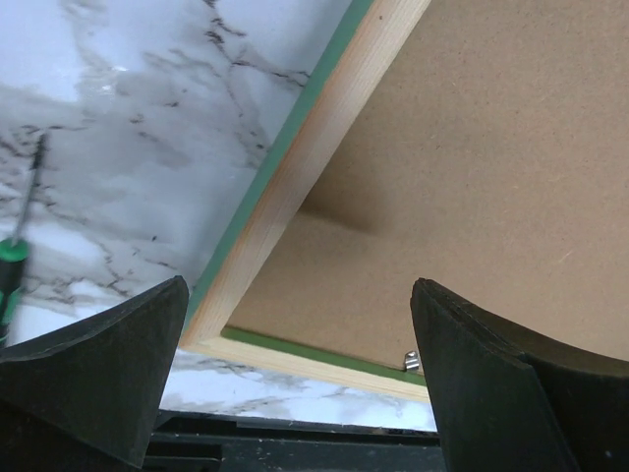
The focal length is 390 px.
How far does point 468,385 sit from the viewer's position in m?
0.095

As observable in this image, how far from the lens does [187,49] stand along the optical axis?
0.406 ft

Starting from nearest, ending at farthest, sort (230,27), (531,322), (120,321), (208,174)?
(120,321), (230,27), (208,174), (531,322)

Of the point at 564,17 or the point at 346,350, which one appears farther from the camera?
the point at 346,350

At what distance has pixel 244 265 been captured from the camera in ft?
0.508

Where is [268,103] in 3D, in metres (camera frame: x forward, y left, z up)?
(0.138, 0.017, 0.049)

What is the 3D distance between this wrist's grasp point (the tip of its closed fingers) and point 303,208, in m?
0.032

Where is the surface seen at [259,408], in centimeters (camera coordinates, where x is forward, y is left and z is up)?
(25.2, 3.8, -11.0)

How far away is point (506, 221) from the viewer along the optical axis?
0.583ft

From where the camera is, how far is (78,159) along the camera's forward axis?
0.139m

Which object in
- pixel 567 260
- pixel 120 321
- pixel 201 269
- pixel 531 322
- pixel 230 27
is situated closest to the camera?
pixel 120 321

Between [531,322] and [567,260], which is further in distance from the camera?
[531,322]

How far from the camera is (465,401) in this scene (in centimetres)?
9.7

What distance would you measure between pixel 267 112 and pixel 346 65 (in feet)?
0.118

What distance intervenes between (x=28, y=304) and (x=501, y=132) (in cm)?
21.7

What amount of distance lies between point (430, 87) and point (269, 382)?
0.187 meters

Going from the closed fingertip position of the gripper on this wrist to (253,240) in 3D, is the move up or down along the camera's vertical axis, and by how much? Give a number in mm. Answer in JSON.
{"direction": "up", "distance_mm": 19}

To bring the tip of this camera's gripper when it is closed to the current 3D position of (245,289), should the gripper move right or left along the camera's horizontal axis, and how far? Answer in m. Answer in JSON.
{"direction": "left", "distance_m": 0.024}

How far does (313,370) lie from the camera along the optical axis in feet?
0.672

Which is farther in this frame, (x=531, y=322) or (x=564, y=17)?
(x=531, y=322)

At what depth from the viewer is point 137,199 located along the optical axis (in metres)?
0.152

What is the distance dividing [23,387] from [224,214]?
0.341ft

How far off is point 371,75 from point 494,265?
121 mm

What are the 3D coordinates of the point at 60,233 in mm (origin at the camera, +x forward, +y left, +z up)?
(155, 104, 3)

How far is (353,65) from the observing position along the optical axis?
117mm

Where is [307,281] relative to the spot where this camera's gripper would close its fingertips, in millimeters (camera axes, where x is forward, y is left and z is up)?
(29, -2, 0)
